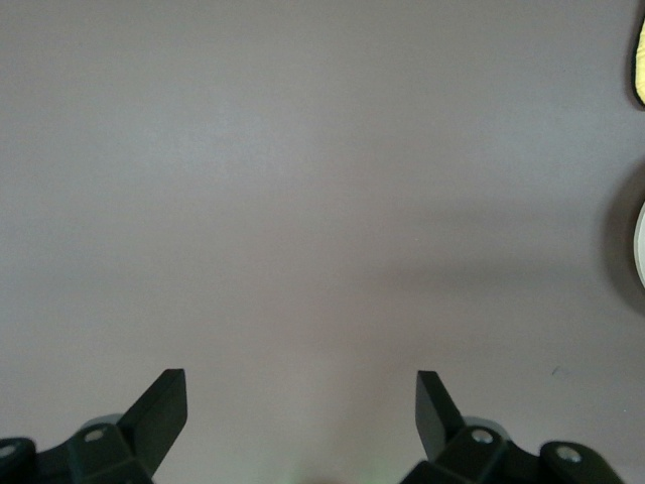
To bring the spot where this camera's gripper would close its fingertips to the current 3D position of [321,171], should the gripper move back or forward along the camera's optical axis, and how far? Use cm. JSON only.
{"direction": "forward", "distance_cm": 43.9}

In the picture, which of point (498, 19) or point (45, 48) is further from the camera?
point (45, 48)

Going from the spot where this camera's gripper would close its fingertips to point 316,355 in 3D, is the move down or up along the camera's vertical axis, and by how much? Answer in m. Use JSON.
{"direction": "down", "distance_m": 0.122}

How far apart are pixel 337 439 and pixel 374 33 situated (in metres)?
0.66

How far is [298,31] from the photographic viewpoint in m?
0.57

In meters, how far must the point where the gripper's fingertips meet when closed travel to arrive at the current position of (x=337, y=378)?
0.53

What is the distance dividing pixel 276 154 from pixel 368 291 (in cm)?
26.1

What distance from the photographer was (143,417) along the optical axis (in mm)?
116

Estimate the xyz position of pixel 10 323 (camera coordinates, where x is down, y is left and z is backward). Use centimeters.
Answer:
(13.4, 55.1, -67.7)

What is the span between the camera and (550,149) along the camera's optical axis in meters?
0.58

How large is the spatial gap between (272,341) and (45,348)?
40.5 centimetres

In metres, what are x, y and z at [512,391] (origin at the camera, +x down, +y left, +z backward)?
(0.245, -0.315, -0.654)

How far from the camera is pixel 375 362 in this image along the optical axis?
0.66 meters

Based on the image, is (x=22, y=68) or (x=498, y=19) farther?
(x=22, y=68)

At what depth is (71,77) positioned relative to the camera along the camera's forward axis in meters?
0.60

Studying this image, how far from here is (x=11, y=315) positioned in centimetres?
67.4

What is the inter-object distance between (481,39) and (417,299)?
1.312 feet

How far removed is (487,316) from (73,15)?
0.79 metres

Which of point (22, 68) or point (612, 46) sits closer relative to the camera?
point (612, 46)

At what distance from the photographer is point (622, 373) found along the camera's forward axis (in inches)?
25.17

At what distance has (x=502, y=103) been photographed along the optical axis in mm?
574

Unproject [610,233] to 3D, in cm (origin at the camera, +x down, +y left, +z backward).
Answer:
(-2.0, -44.2, -60.1)

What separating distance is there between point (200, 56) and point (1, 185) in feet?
1.28

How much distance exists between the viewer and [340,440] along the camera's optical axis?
686 mm

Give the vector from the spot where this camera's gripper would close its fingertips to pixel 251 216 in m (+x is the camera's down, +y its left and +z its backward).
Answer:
(-0.110, 0.108, -0.458)
